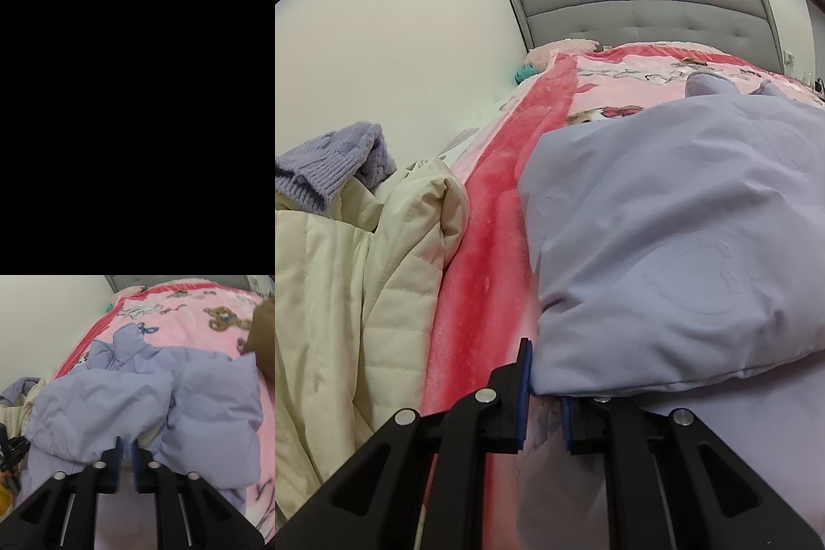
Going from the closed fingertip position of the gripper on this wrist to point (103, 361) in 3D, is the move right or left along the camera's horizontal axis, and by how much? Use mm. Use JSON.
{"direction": "left", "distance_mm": 71}

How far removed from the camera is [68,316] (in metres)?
0.70

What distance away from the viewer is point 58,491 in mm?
51

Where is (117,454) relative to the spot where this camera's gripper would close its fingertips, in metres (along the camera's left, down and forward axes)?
(0.004, -0.003, -0.036)

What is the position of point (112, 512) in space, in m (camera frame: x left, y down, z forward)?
(0.028, 0.129, 0.130)

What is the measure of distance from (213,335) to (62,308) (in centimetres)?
103.5

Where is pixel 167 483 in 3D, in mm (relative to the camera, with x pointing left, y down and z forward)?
(-18, 40, 65)

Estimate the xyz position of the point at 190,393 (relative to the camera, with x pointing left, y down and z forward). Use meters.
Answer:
(-0.065, -0.023, 0.150)

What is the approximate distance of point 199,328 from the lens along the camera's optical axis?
0.953 ft

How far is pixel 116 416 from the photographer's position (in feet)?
0.44

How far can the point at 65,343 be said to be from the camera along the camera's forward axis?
0.76 meters

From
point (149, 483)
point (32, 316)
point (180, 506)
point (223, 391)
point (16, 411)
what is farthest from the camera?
point (32, 316)

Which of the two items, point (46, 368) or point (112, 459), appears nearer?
point (112, 459)

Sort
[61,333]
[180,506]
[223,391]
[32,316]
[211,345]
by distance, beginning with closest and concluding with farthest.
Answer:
[180,506]
[223,391]
[211,345]
[32,316]
[61,333]

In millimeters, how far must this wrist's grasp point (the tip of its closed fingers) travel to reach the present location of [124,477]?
54

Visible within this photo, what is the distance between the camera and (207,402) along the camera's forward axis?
0.455 ft

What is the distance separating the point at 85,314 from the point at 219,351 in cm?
112.9

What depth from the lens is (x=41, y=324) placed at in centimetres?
54.3

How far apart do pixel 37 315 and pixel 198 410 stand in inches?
40.38

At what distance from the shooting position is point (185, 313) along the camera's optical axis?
37.6cm

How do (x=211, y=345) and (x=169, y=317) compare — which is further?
(x=169, y=317)

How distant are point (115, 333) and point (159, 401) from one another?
0.23 metres

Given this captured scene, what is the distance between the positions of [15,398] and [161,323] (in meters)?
0.64

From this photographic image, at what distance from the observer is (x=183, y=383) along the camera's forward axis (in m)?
0.15

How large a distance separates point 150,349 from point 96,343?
15.1 cm

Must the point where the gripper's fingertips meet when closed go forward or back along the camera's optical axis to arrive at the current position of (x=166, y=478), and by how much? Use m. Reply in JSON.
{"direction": "back", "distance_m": 0.061}

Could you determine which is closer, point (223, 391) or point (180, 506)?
point (180, 506)
